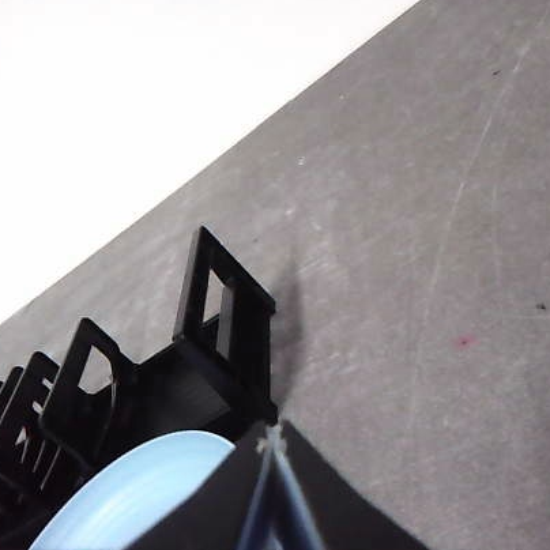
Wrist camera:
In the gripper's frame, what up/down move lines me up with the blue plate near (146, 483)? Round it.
Down: 0.14 m
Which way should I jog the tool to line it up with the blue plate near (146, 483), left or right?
Left
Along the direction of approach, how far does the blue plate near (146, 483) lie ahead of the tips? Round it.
0.18 m
